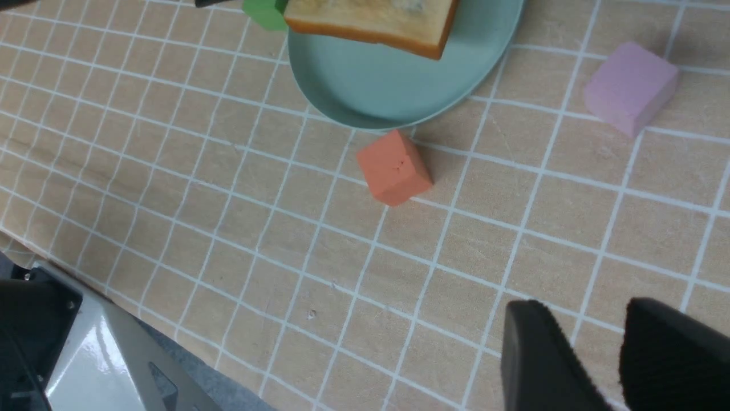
Which side of the image would the foam block at (629, 90) move toward on its way to the mint-green plate at (373, 86), the left or the right?
A. right
B. left
-> B.
is the toast left or right of the foam block at (629, 90) in this picture?
A. left
B. right
-> A.
Is the width of the foam block at (629, 90) over 20 millimeters?
A. No
B. Yes
-> B.
In the picture, does the path from the mint-green plate at (373, 86) to the toast go down or up?
A. up
B. down
-> A.
